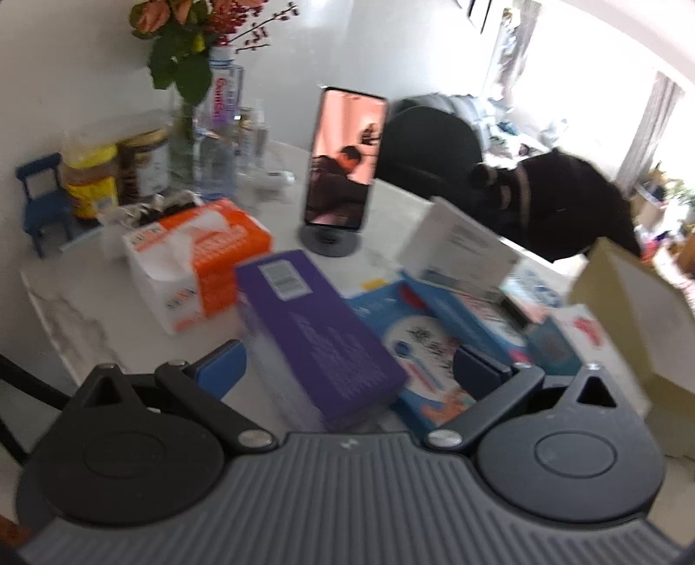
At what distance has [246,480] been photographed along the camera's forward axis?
4.8cm

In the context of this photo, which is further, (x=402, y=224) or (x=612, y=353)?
(x=402, y=224)

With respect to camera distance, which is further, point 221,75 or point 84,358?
point 221,75

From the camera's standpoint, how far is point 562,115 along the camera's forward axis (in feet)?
10.775

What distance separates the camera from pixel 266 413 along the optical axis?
235mm

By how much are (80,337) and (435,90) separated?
192.6 centimetres

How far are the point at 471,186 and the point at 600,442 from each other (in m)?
1.139

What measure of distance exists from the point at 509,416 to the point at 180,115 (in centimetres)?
48.1

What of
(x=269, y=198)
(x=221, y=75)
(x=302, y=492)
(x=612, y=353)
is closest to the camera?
(x=302, y=492)

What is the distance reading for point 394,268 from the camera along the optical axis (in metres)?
0.404

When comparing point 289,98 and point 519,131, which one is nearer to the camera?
point 289,98

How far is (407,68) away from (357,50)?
1.508ft

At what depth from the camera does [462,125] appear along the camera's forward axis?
3.371ft

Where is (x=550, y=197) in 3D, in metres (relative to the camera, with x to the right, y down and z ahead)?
(0.630, -0.221, 0.855)

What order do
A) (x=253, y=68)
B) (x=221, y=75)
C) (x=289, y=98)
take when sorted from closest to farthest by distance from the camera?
(x=221, y=75)
(x=253, y=68)
(x=289, y=98)

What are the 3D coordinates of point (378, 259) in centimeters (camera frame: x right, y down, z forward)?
(3.8, -1.1, 41.2)

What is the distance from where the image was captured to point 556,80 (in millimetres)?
3101

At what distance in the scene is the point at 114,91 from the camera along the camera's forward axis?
0.314m

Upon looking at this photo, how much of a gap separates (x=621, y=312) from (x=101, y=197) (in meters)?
0.672

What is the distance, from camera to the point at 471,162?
1073 mm

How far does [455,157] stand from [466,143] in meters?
0.068

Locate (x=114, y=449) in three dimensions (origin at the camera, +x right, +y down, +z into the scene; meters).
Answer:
(-0.050, 0.039, 0.047)

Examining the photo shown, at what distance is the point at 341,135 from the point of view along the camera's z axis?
331 mm
